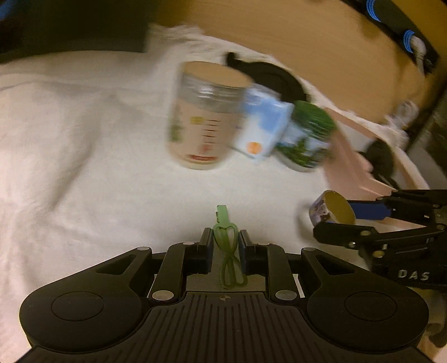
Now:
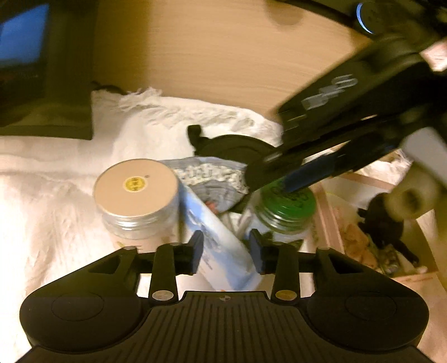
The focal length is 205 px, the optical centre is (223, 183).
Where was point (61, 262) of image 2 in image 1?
[101, 158]
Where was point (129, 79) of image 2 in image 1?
[171, 18]
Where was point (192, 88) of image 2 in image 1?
[227, 34]
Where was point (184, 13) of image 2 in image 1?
out of view
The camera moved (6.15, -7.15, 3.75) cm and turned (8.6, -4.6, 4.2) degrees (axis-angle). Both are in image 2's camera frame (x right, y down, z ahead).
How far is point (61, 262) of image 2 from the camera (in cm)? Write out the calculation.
Match in image 1: (101, 158)
Lens distortion: too large to triangulate
Estimated depth ≈ 15.1 cm
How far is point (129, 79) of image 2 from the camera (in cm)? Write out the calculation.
Match in image 1: (171, 18)
Lens distortion: too large to triangulate
Estimated depth ≈ 26.5 cm
